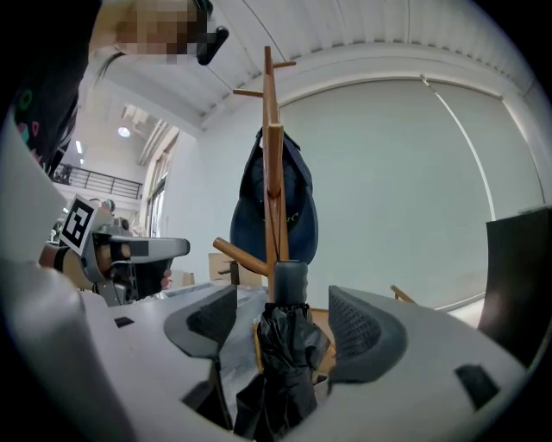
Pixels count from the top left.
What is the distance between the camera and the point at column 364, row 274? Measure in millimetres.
760 millimetres
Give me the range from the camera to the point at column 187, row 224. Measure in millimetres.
1457 millimetres
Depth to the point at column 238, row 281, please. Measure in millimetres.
897 millimetres
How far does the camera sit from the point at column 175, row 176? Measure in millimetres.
1867 millimetres
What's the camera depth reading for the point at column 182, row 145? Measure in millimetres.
1968 millimetres
